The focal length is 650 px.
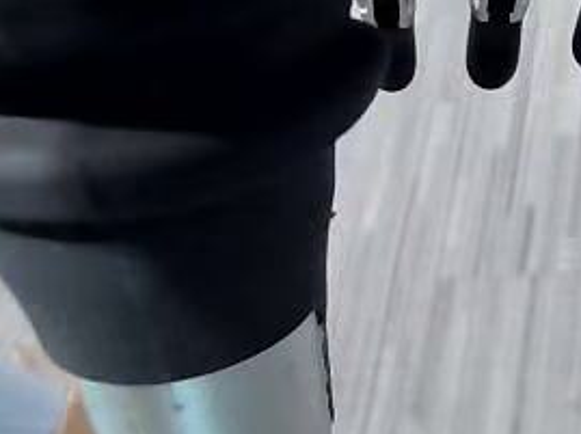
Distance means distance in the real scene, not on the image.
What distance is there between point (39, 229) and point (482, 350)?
75.8 cm

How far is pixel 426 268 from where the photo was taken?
0.882 meters

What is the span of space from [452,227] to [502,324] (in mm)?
173

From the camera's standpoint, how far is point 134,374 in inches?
2.59

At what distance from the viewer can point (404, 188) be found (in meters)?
0.990

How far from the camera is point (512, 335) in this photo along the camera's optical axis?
2.394 feet

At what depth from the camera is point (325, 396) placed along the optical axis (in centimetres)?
7.8

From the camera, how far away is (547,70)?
33.65 inches

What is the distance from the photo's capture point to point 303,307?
66 millimetres

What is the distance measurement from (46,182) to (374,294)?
910 mm

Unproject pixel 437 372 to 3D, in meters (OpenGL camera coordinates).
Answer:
(0.182, -0.193, -0.795)

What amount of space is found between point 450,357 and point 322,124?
0.781m

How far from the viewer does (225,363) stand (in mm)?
65

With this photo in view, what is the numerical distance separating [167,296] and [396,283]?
34.54 inches

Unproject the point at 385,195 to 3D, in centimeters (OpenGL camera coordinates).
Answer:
(15.0, 3.4, -101.8)

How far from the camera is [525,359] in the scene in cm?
70.4

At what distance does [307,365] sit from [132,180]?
0.097 feet

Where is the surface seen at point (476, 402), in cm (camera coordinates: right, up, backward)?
(21.4, -21.5, -73.2)
